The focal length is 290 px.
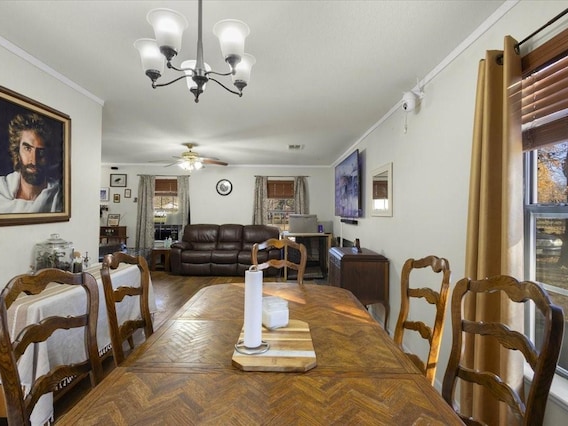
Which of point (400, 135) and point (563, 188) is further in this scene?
point (400, 135)

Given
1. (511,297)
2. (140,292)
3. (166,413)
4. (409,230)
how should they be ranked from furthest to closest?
(409,230) → (140,292) → (511,297) → (166,413)

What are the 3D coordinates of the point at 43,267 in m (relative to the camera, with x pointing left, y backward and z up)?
(1.84, -2.23, -0.42)

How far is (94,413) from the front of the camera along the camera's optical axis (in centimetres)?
75

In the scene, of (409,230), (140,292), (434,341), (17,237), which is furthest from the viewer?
(409,230)

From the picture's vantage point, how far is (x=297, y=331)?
1246mm

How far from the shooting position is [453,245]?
2032 mm

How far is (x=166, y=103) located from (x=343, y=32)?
203 cm

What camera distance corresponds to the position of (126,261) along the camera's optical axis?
4.93 ft

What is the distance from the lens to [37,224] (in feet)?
7.50

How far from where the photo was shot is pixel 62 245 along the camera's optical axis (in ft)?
7.66

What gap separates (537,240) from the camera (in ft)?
4.98

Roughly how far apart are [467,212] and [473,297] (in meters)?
0.52

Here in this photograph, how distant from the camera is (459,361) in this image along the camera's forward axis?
42.5 inches

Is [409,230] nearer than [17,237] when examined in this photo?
No

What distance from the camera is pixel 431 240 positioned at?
2.34m

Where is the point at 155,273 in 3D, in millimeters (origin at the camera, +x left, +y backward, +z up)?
(2635, -6003, -1240)

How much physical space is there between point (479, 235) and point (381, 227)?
1.97m

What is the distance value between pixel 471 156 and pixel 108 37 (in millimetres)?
2374

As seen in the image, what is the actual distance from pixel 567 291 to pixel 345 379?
3.95 ft

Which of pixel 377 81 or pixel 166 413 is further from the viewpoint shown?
pixel 377 81

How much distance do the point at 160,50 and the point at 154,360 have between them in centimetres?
134

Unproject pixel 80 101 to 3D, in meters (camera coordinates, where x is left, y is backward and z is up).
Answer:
(1.91, -2.74, 1.04)
